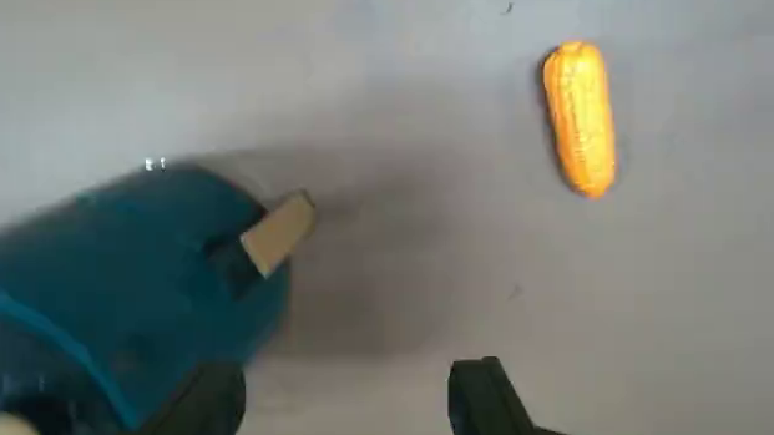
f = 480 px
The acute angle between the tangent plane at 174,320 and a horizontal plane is 86°.
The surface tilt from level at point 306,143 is 0°.
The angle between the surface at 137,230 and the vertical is 7°.
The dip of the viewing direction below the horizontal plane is 71°.
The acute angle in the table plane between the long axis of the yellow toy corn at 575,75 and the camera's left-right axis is 73°.
